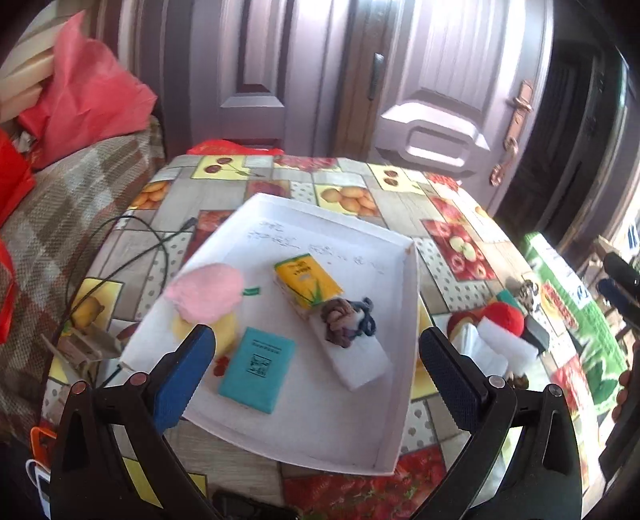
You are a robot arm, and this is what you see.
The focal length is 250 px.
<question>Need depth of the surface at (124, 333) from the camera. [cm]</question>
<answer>I'd say 21.6 cm.</answer>
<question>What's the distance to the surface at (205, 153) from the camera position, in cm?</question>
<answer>Looks like 69.7 cm.</answer>
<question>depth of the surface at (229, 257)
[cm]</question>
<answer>It's about 32.0 cm away.</answer>
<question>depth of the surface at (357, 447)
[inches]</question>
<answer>7.0 in.</answer>
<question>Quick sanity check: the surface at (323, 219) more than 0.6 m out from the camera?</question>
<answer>No</answer>
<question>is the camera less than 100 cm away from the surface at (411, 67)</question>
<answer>Yes</answer>
